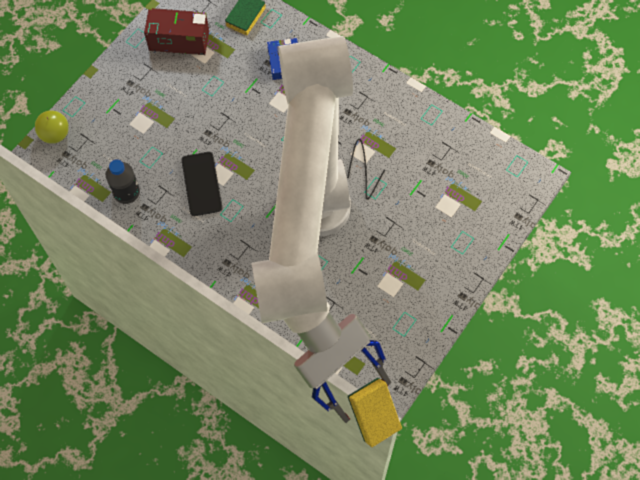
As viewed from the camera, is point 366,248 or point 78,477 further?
point 78,477

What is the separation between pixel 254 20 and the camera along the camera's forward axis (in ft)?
8.21

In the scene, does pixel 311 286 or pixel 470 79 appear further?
pixel 470 79

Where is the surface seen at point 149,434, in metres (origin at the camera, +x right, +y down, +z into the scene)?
(-0.474, 0.540, 2.984)

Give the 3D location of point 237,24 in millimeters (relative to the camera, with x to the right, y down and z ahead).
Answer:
(-191, -500, 2489)

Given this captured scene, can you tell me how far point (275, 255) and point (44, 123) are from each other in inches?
31.96

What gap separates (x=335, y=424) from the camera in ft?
7.62

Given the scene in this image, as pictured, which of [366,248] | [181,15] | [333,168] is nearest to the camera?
[333,168]

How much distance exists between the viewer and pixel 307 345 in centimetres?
184.9

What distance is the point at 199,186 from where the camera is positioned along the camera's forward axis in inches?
92.26

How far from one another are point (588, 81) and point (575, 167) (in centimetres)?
31.5

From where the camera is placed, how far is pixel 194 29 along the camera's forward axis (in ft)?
7.95

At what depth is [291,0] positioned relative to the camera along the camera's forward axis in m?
3.55

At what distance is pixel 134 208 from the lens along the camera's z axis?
2.33 meters

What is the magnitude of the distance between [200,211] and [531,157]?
2.423 ft

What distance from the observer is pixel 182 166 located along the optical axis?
7.757 feet

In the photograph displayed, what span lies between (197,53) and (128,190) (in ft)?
1.31
